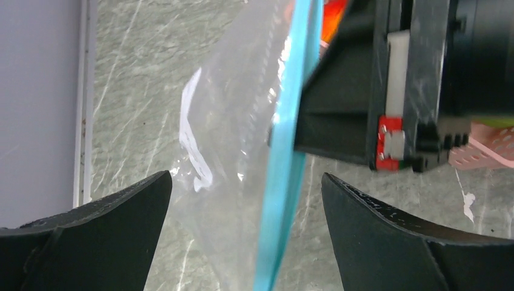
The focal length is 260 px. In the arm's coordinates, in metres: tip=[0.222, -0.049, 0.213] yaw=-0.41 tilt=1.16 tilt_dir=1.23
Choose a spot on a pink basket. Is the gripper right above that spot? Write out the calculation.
Pink basket: at (488, 153)
Going straight down, the gripper lands at: (274, 202)
Offset right in the image ≈ 0.208 m
Offset up in the image ≈ 0.039 m
Image right, in the arm's axes = (cos(yaw), sin(yaw)) = (cos(-0.41), sin(-0.41)) = (0.917, -0.399)
Image up, in the arm's axes = (-sin(yaw), cos(yaw)) = (0.399, 0.917)
Move = offset right · image right + offset up · image up = 0.208 · (0.917, -0.399) + 0.039 · (0.399, 0.917) = (0.206, -0.047) m
New position = tip + move = (0.222, -0.049) + (0.206, -0.047) = (0.428, -0.096) m
Distance to move = √(0.206² + (-0.047)²) = 0.211 m
Lined up (within 0.02 m)? 0.211 ≥ 0.02, so no
